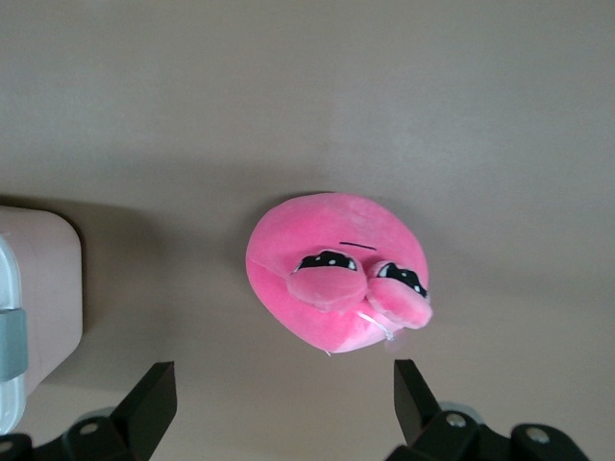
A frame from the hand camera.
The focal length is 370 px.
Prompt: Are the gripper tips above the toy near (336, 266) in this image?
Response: No.

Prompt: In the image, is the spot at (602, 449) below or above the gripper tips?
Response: Below.

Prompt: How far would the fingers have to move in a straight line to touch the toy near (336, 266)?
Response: Around 122 mm.

